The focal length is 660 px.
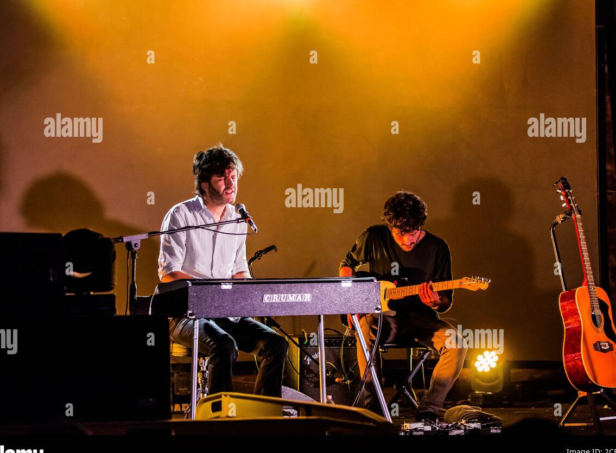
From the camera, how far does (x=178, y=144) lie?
17.9ft

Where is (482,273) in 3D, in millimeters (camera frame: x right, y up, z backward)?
(1493, -403, -5644)

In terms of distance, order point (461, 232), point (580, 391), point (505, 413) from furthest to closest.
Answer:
point (461, 232)
point (505, 413)
point (580, 391)

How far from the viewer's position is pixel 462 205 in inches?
223

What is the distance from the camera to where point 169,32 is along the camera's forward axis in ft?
18.0

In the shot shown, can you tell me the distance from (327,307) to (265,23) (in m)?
3.07

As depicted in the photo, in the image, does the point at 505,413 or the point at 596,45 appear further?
the point at 596,45

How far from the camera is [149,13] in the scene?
5.47 meters

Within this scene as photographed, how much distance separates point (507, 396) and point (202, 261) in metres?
2.69

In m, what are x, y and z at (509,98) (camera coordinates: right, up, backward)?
(1.76, 1.12, -5.75)

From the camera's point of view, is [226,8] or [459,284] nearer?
[459,284]

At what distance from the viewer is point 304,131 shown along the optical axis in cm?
558

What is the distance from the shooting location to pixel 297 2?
18.5ft

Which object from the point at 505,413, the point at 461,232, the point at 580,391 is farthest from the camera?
the point at 461,232

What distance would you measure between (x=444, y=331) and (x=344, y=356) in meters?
0.74

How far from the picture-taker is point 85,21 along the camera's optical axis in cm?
541

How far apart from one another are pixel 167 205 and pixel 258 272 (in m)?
0.92

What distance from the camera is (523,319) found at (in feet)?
18.6

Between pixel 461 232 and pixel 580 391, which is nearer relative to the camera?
pixel 580 391

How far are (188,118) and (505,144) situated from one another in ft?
8.90

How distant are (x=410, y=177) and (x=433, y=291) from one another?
138cm

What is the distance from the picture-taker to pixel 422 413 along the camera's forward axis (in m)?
4.30

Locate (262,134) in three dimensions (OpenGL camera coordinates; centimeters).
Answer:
(-38, 77, -554)
